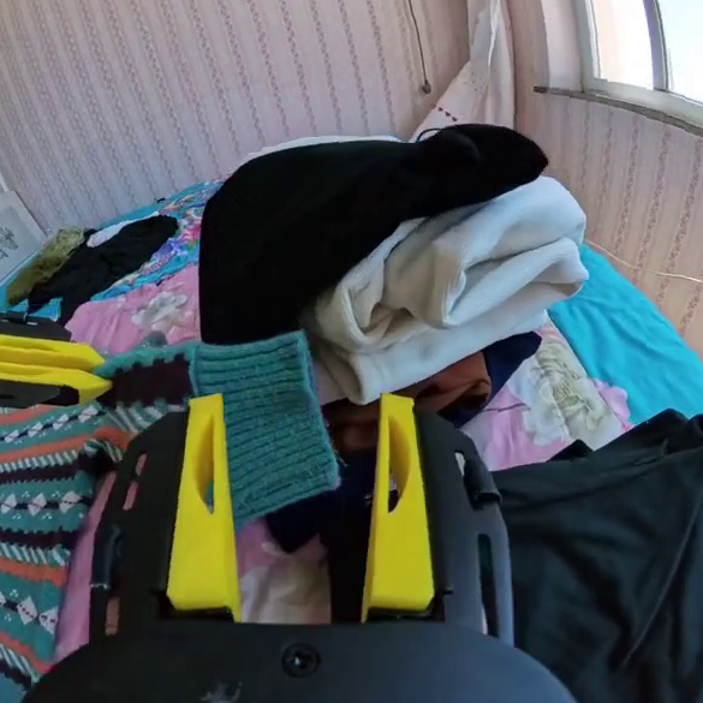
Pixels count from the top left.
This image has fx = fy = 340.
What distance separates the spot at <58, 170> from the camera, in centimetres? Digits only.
129.6
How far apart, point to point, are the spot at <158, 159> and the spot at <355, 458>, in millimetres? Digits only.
1906
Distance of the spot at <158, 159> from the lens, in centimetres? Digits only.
144.8
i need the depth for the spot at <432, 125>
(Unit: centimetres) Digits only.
137.5
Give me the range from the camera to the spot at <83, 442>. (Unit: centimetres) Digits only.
35.6
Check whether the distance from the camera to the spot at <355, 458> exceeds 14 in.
nope
